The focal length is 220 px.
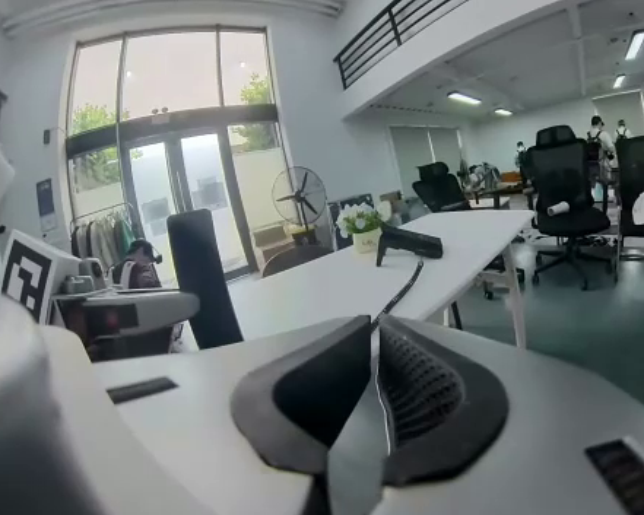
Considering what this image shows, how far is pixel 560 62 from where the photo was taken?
1.251 meters

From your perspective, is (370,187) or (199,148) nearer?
(199,148)

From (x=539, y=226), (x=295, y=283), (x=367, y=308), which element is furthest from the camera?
(x=539, y=226)

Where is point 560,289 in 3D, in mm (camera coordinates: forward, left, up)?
(1001, -1591, -325)

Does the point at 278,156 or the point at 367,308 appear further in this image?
the point at 278,156

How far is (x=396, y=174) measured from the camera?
4235 millimetres

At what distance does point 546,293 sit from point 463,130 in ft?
18.280

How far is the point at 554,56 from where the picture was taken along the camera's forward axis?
46.72 inches

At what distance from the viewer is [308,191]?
3.018 meters

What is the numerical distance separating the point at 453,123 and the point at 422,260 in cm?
615.6

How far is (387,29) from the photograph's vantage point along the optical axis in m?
2.105

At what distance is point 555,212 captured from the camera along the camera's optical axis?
1.054 metres

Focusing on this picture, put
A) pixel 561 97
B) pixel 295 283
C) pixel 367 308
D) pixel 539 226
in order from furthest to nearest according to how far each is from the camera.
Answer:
pixel 561 97, pixel 539 226, pixel 295 283, pixel 367 308

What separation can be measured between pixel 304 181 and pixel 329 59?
2.804 meters

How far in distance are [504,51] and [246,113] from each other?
162.48 inches

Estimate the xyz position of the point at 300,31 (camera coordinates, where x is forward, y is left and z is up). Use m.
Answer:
(2.935, 0.701, 4.162)

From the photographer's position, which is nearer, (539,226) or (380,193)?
(539,226)

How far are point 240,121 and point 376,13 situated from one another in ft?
9.393

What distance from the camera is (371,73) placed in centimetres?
255.3

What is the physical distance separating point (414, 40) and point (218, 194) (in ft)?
11.655

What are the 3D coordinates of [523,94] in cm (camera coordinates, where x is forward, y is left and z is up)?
(260.3, -419.9, 340.5)

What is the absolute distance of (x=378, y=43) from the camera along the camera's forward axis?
7.741 ft

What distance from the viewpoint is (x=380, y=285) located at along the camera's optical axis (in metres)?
0.537
